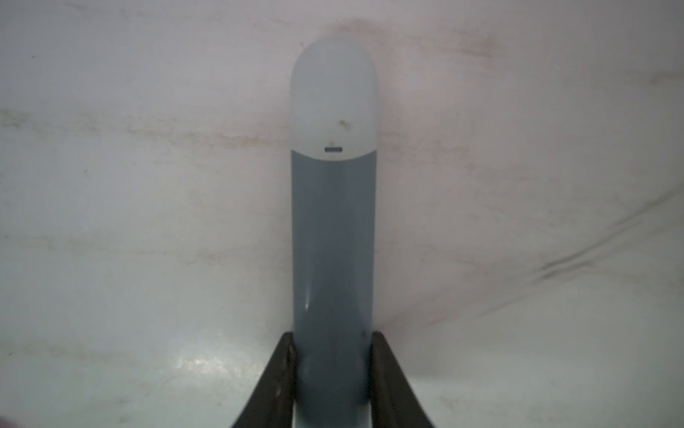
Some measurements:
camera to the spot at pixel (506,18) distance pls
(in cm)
8.7 centimetres
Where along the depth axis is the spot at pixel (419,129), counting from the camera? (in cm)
9.0 centimetres
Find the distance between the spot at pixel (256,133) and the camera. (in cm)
8.8 centimetres
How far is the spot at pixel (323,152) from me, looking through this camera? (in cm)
7.6 centimetres
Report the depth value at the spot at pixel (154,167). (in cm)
8.8 centimetres
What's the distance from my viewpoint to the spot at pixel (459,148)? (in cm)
9.2 centimetres
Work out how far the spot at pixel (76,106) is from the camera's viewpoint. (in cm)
8.4 centimetres
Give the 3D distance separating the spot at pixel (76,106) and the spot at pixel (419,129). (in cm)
12.4 centimetres
